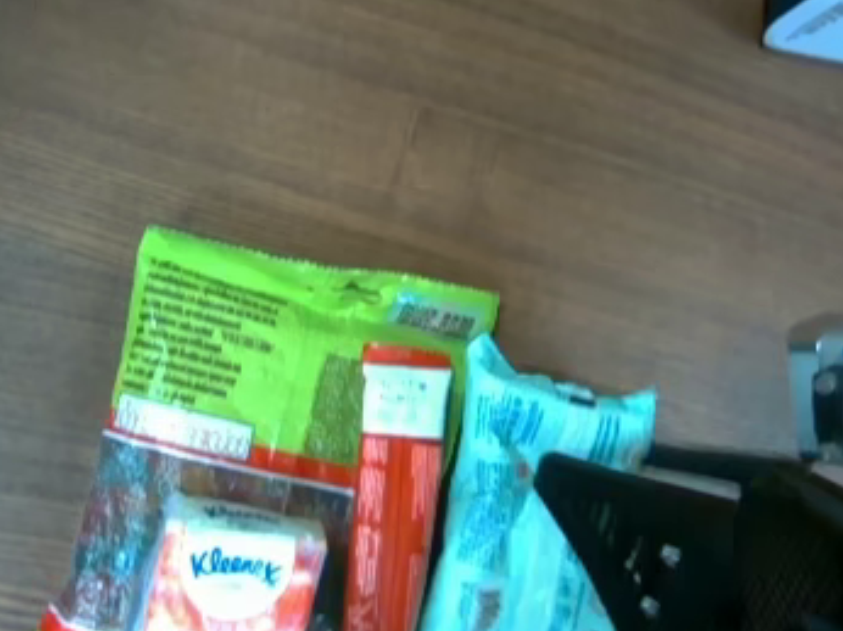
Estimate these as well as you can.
Which side of centre would the green packet near x=254, y=322 appear on in a copy of this photo wrongly mirrored left-to-right twice, left or right?
Left.
To push the pale teal plastic packet near x=515, y=620 toward the green packet near x=254, y=322, should I put my hand on the left or right side of the pale teal plastic packet near x=515, y=620, as seen from the camera?
Right.
Cropping slivers off the image's lower edge, which object is lost sooner, the pale teal plastic packet near x=515, y=620 or the green packet near x=254, y=322?
The pale teal plastic packet.
